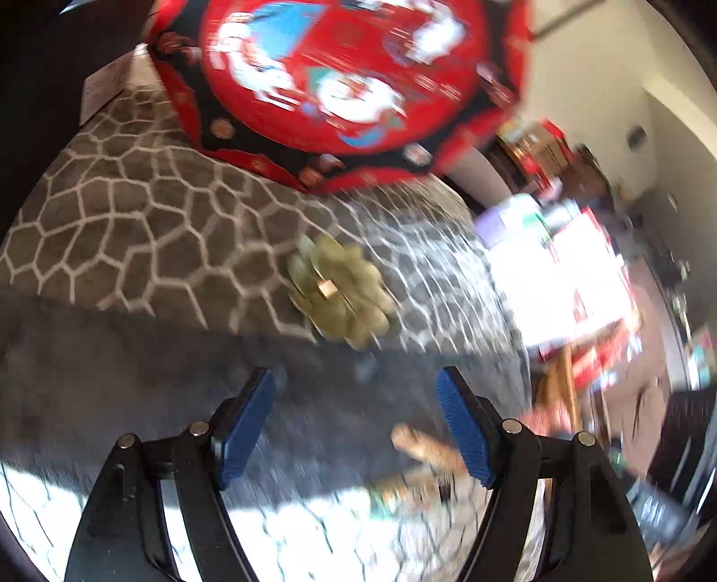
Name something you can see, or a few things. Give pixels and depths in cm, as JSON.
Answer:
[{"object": "gift box", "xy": [350, 81], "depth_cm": 13.5}, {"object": "brass dish", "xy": [341, 296], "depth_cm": 19.4}]

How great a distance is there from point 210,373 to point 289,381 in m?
0.04

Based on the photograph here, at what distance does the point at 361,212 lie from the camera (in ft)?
0.85

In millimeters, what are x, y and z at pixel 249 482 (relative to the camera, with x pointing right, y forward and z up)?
(-52, 104, -87)

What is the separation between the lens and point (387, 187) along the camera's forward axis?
0.32 metres

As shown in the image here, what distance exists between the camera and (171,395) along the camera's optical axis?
10.2cm

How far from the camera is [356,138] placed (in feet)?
0.57

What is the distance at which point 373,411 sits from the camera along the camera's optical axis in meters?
0.17

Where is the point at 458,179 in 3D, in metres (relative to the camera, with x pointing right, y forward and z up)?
(0.419, 1.021, 0.503)

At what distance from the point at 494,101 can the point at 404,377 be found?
214mm

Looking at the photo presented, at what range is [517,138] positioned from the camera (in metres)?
1.48

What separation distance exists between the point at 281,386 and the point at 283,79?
18.6 centimetres

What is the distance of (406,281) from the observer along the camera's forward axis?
25.2cm

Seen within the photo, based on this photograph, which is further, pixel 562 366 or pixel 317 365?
pixel 562 366

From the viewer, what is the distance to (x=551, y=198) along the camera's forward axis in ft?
5.59

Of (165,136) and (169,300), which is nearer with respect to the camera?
(169,300)

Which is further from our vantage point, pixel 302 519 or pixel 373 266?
pixel 373 266

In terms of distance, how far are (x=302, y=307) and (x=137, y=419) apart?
11.6 cm
